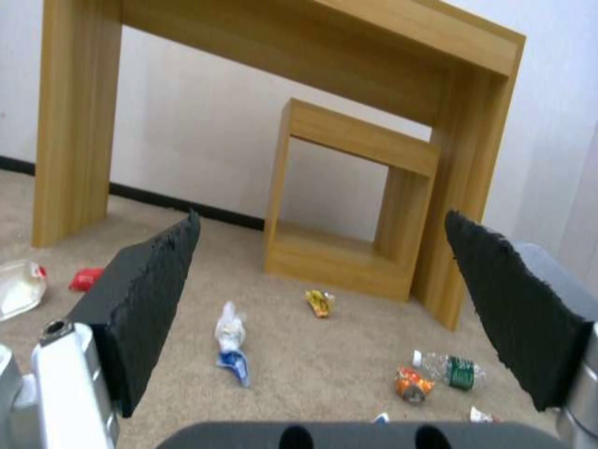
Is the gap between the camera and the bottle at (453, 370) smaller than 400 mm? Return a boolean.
False

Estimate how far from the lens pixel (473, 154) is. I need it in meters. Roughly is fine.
Approx. 1.06 m

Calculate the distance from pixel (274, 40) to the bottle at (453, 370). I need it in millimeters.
Approx. 1026 mm

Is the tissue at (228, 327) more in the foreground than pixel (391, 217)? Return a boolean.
True

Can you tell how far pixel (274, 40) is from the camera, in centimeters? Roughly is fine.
Approx. 115 cm

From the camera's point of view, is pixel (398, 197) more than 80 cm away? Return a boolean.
True

